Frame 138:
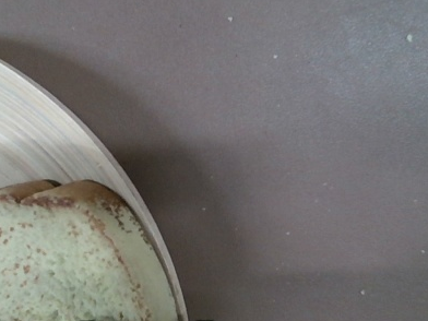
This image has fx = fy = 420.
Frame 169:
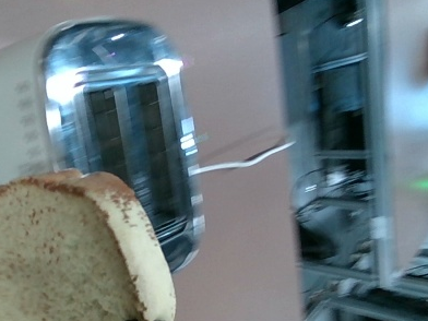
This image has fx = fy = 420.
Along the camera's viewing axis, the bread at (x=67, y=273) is 167 mm out.
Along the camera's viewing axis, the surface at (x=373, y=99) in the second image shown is 1471 mm out.
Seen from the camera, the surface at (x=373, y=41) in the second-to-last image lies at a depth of 183 mm.
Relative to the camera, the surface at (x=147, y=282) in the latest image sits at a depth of 148 mm.
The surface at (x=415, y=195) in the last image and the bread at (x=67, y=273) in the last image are 1809 mm apart.
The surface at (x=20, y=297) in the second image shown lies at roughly 187 mm from the camera.
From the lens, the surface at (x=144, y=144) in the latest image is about 395 mm away.
